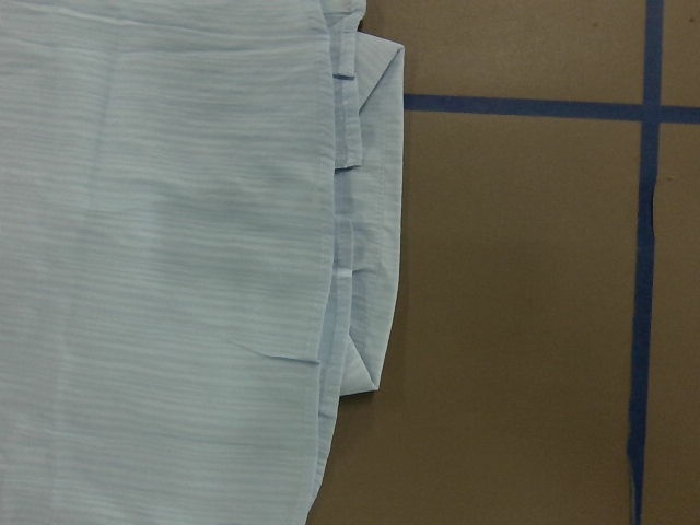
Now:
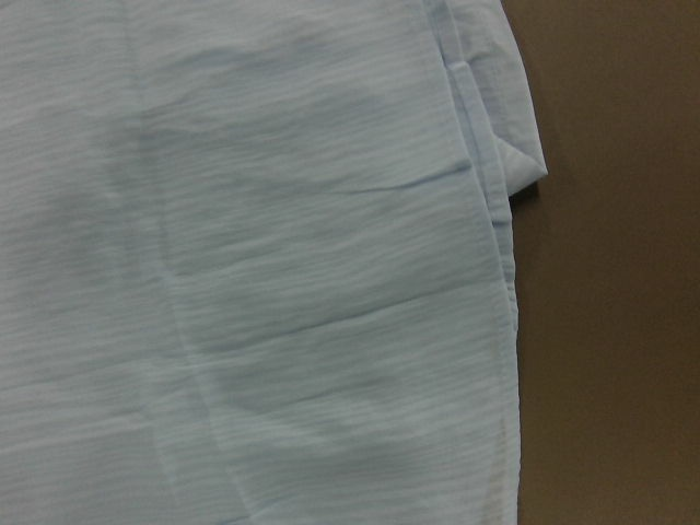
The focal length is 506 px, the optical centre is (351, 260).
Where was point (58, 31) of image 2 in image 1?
[44, 113]
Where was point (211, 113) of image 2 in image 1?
[142, 233]
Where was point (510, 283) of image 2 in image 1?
[322, 460]
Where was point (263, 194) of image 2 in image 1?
[158, 316]
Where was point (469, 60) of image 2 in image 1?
[356, 270]
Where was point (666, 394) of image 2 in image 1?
out of view
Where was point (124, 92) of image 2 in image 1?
[79, 187]
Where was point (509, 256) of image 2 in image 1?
[327, 440]
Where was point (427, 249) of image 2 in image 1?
[266, 411]
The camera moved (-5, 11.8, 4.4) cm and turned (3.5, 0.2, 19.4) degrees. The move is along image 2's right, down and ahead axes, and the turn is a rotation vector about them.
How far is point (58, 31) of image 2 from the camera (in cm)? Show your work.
Match in image 1: (44, 113)
Lens distortion: small
With the camera's turn undone = (44, 113) rotated by (-3.5, -0.2, -19.4) degrees = (18, 254)
Disparity in y = 254 - 31 = 223 px
Pixels from centre = 254 - 260 = -6 px
Depth = (focal length * move down - pixels from centre * move ahead) / disparity = (506 * 11.8 - (-6) * 4.4) / 223 = (5970.8 - (-26.4)) / 223 = 5997.2 / 223 = 26.9 cm
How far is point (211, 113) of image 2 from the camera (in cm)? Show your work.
Match in image 1: (142, 233)
Lens distortion: small
With the camera's turn undone = (142, 233) rotated by (-3.5, -0.2, -19.4) degrees = (147, 335)
Disparity in y = 335 - 113 = 222 px
Pixels from centre = 335 - 260 = 75 px
Depth = (focal length * move down - pixels from centre * move ahead) / disparity = (506 * 11.8 - 75 * 4.4) / 222 = (5970.8 - 330) / 222 = 5640.8 / 222 = 25.4 cm
